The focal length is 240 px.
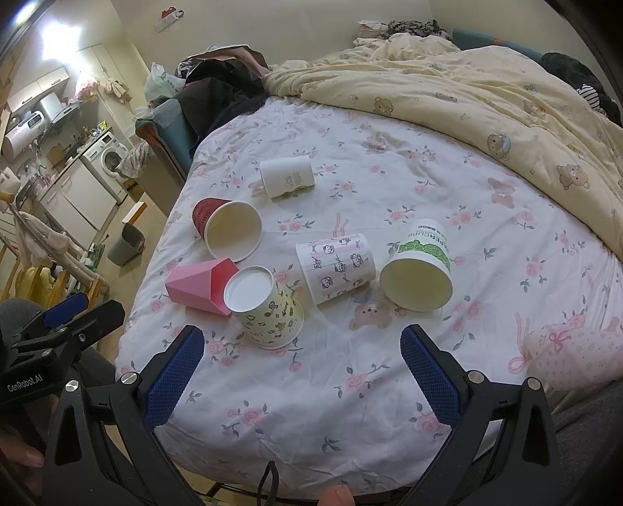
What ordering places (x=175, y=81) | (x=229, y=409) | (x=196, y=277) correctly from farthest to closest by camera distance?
(x=175, y=81) > (x=196, y=277) > (x=229, y=409)

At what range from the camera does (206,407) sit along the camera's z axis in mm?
205

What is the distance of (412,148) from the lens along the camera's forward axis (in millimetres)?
375

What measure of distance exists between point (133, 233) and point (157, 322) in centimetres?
137.2

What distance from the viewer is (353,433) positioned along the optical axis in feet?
0.548

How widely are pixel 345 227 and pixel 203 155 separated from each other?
49.5cm

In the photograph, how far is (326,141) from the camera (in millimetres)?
485

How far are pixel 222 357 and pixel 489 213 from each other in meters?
0.391

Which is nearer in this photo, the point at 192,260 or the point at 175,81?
the point at 192,260

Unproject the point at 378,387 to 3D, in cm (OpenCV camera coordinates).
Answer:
(6.7, 11.2, 18.0)

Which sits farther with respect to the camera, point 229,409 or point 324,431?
point 229,409

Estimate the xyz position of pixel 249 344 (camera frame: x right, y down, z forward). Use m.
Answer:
(-0.060, 0.097, 0.255)

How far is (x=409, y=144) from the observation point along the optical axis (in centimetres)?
38.4

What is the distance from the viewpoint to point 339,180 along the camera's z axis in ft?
1.280

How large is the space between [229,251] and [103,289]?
60.27 inches

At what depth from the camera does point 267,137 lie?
0.558m

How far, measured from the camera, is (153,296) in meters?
0.315
